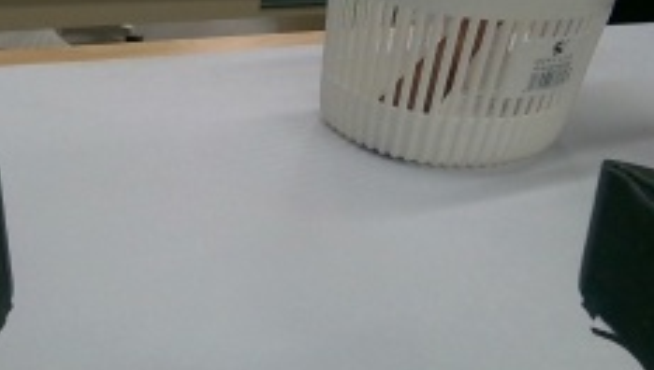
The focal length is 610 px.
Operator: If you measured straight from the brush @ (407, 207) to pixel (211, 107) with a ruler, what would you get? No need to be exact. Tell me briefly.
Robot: I can't find the brush in this picture.
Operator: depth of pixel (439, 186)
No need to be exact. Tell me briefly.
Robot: Approximately 13 in.
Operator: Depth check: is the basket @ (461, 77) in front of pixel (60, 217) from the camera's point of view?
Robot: No.
